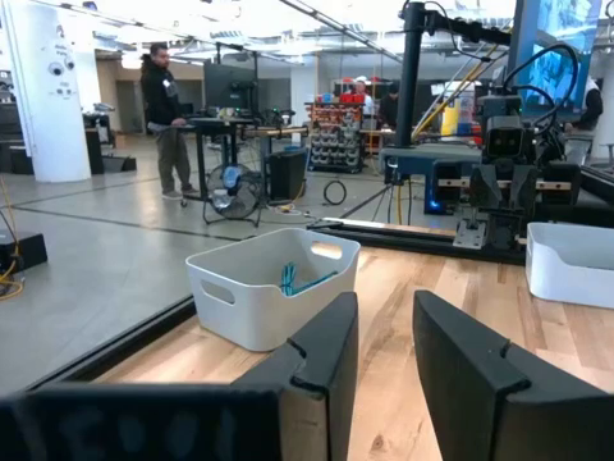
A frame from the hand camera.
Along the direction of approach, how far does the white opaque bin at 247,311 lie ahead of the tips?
That'd be 245mm.
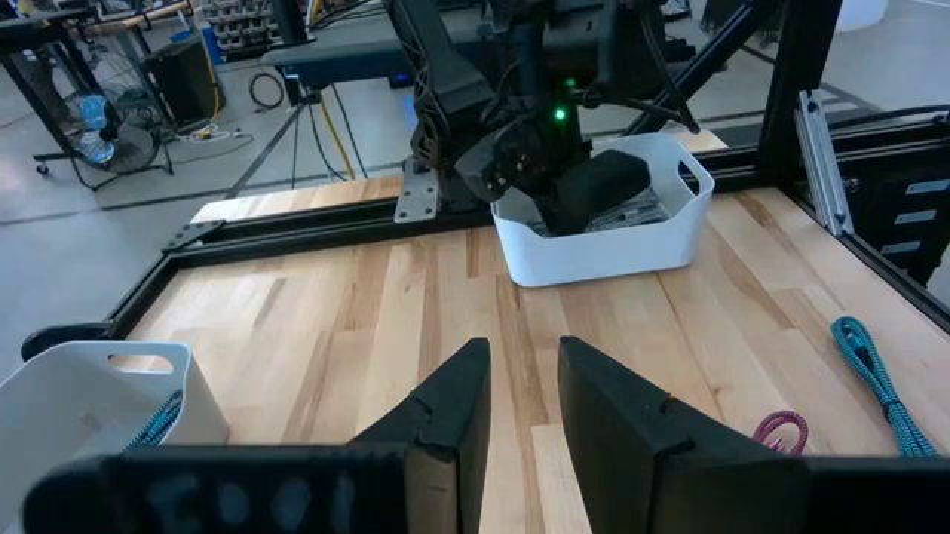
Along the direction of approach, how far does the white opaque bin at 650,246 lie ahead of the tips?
That'd be 327mm.
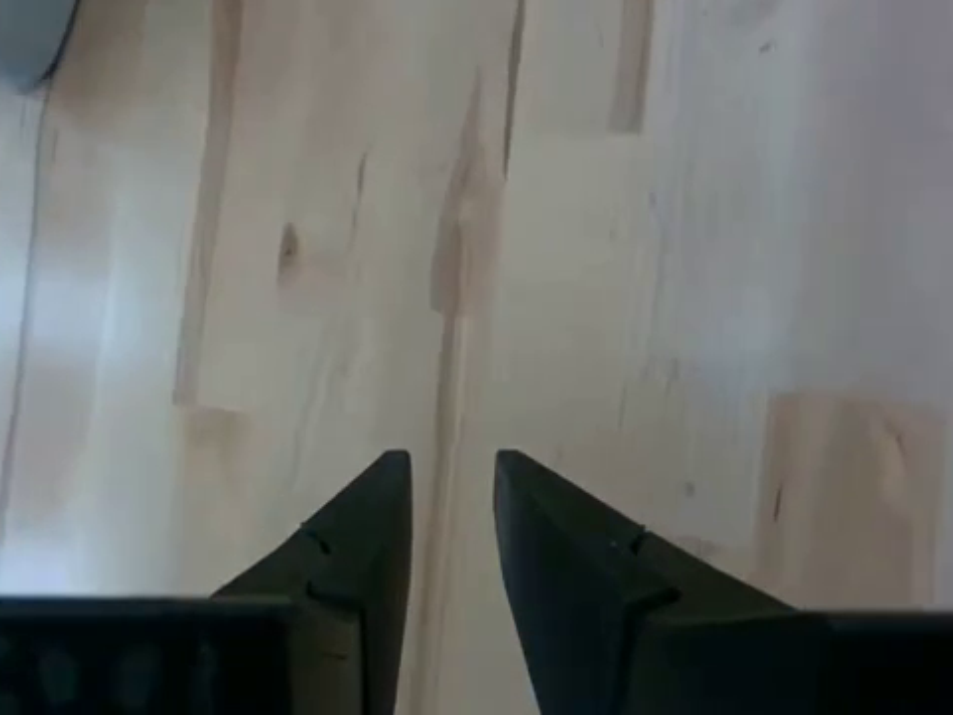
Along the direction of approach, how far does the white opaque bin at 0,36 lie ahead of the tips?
That'd be 214mm.
